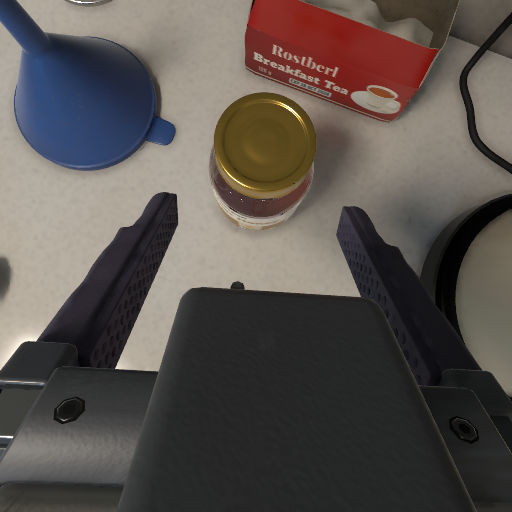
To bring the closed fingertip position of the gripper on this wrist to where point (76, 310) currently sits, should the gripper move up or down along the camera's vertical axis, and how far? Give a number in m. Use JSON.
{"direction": "down", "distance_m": 0.035}

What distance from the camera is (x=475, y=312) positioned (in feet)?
0.750

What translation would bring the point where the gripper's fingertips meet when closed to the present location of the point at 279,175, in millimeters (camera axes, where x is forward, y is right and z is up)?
(16, 11, 24)

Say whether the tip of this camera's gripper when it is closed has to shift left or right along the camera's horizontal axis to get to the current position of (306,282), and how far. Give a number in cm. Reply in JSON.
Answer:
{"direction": "right", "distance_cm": 4.0}

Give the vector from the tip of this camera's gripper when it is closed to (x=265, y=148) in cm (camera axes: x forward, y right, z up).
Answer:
(1.6, 0.4, 3.9)

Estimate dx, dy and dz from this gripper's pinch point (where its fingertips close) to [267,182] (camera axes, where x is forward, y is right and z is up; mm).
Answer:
(14, 5, 19)

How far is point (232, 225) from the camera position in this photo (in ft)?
0.915

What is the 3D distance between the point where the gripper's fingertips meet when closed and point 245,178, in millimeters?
27

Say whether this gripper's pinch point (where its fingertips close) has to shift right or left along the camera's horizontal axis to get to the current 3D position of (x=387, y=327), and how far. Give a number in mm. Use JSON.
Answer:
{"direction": "right", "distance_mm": 17}

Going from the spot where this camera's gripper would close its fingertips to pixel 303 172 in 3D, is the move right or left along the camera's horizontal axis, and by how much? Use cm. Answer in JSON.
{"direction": "right", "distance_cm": 2.4}

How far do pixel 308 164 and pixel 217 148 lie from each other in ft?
0.166

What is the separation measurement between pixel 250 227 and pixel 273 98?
98 millimetres

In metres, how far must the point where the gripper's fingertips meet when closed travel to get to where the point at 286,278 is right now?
0.119

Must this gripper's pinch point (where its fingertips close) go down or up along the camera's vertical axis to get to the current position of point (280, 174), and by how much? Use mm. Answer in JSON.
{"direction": "up", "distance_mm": 24}

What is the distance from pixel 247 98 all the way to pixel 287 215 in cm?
8.4

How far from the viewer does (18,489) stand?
1.78 inches

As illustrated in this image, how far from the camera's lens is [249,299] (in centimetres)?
4.9

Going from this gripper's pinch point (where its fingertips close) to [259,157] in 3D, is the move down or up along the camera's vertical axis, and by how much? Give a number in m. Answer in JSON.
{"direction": "up", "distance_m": 0.034}

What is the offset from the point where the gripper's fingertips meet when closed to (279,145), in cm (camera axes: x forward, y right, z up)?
(1.7, 1.1, 4.1)

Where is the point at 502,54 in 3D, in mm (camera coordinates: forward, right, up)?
(305, 226, 185)
